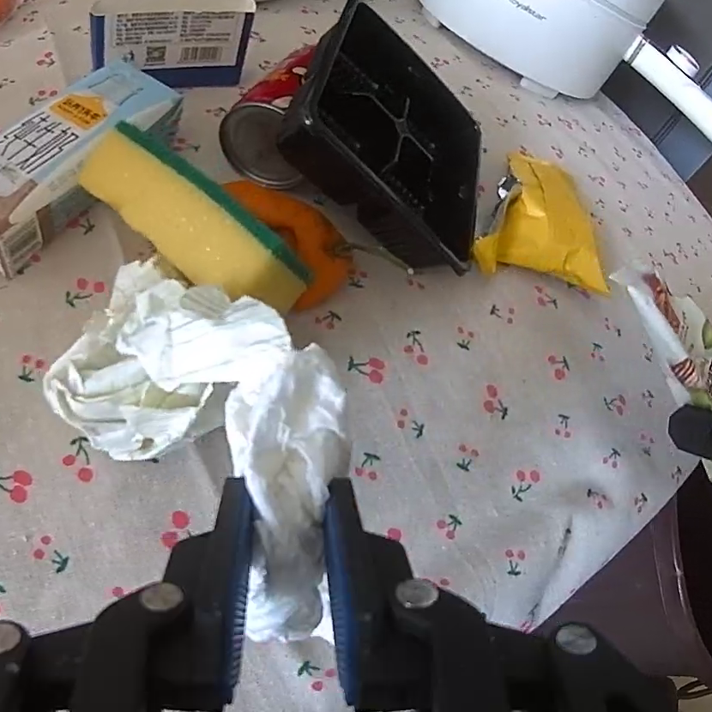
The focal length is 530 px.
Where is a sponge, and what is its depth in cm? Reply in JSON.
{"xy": [164, 198], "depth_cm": 17.0}
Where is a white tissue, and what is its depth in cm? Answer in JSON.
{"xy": [288, 419], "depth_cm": 11.9}
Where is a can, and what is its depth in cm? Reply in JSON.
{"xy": [250, 129], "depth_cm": 24.0}
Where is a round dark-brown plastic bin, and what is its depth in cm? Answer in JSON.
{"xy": [660, 589], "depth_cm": 25.1}
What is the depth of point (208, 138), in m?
0.27
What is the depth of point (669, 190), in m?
0.40
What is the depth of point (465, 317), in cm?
25.4
